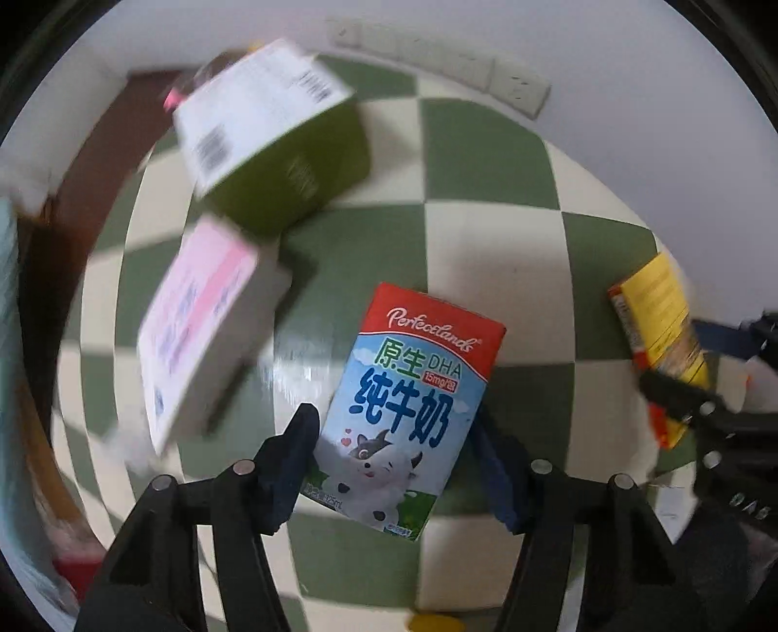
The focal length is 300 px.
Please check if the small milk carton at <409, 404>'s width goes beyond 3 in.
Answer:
no
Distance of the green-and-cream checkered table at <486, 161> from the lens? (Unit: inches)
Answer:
I'd estimate 5.3 in.
